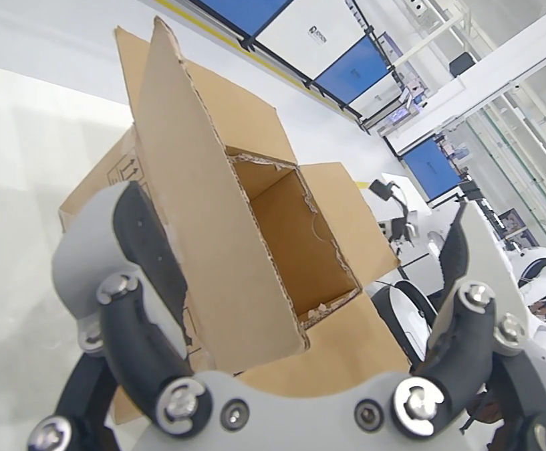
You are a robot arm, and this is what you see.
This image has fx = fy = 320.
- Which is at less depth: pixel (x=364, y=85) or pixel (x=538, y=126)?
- pixel (x=364, y=85)
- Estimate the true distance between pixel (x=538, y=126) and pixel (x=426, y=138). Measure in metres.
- 2.3 m
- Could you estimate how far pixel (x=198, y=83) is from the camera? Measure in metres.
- 0.4 m
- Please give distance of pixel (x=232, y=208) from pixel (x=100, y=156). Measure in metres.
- 0.4 m
